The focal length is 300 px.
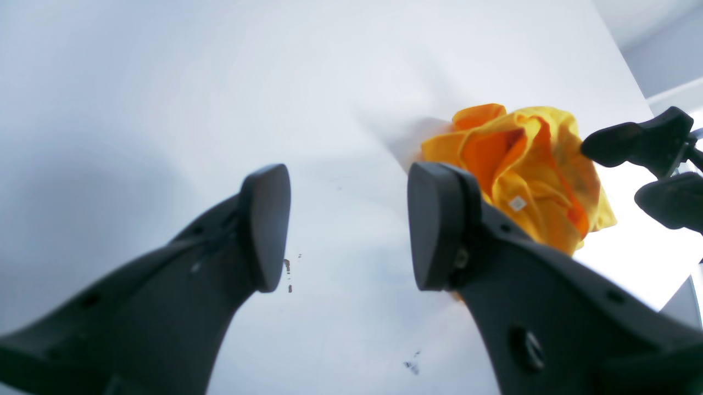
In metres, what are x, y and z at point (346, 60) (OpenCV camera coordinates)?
(-0.011, -0.151, 0.320)

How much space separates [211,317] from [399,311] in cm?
18.9

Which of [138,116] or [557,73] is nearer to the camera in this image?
[138,116]

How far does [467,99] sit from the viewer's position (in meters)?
0.372

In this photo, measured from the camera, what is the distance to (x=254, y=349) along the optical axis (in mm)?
194

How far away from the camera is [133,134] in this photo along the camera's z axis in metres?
0.212

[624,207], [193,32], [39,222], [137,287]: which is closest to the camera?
[137,287]

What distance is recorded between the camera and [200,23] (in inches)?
10.59

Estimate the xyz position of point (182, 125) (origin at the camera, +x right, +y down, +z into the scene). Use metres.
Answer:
(-0.134, -0.058, 0.228)

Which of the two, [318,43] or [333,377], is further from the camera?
[318,43]

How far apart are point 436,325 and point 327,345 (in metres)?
0.095

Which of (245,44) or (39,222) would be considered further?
(245,44)

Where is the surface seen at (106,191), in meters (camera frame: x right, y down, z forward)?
(-0.166, -0.006, 0.195)

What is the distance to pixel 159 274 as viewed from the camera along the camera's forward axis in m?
0.061

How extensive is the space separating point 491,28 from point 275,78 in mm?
369

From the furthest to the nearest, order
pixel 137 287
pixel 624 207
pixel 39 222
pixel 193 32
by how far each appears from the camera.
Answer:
pixel 624 207
pixel 193 32
pixel 39 222
pixel 137 287

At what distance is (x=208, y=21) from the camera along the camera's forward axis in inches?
10.75

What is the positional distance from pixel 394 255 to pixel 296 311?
0.092m

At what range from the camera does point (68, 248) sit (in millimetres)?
177

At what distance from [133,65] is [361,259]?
0.237 m

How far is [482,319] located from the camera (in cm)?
8.2

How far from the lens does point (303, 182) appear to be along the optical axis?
0.819 ft

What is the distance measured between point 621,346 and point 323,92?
286 millimetres
